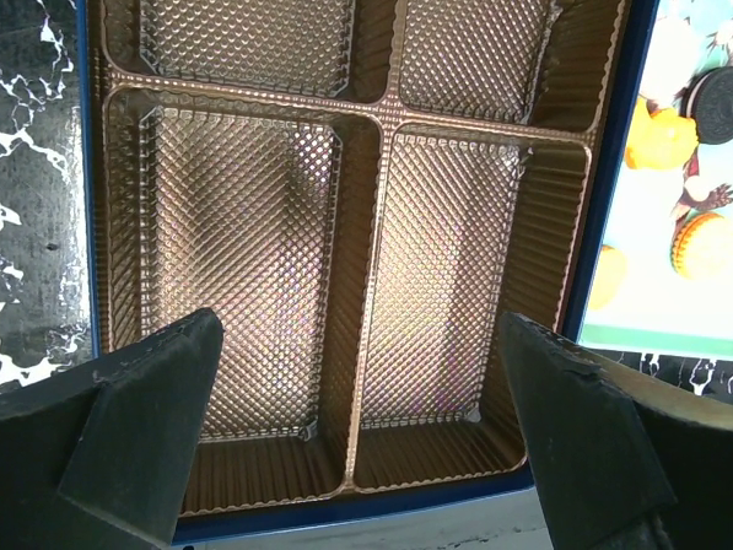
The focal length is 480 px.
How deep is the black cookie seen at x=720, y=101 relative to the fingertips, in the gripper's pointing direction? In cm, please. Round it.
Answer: 18 centimeters
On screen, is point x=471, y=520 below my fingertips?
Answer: yes
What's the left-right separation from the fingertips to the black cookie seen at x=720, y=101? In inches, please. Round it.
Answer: right 8 inches
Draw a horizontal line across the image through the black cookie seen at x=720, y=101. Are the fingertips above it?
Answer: no
